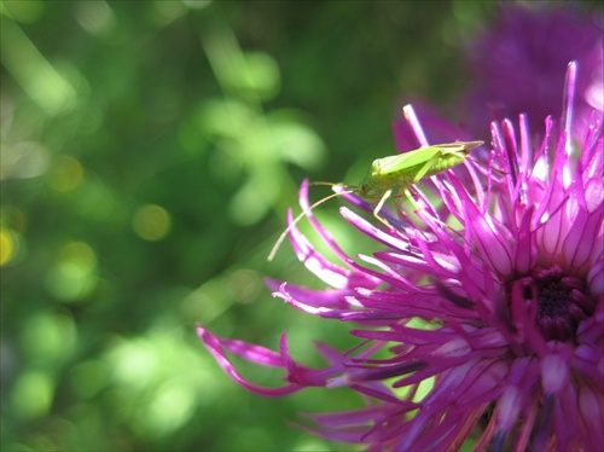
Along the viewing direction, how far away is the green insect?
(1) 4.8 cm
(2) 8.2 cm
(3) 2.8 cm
2
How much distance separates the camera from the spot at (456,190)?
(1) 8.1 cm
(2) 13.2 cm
1
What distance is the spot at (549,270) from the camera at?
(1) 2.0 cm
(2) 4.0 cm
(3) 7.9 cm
3
